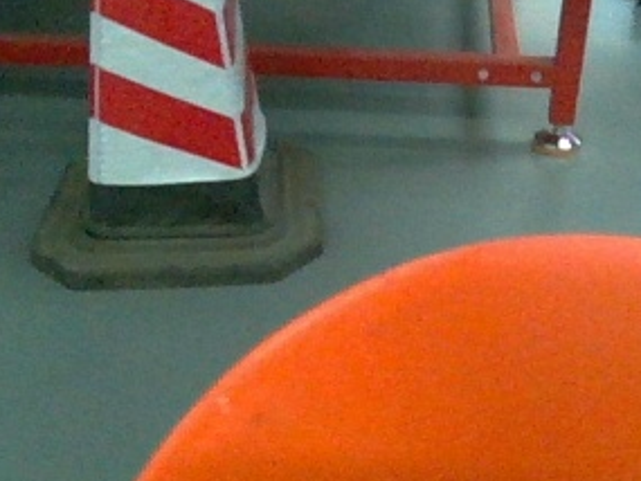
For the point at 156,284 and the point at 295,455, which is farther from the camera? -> point at 156,284
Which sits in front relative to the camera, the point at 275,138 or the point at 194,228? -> point at 194,228
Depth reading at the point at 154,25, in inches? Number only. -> 42.5
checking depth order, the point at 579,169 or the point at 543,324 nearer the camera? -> point at 543,324
